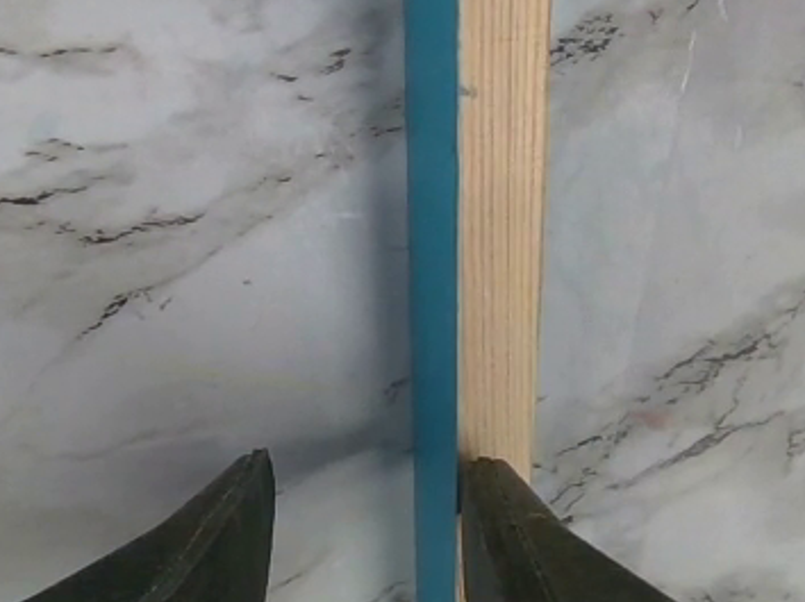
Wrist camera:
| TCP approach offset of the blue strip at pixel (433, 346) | 2 cm |
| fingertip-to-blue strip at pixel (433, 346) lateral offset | 1 cm to the right |
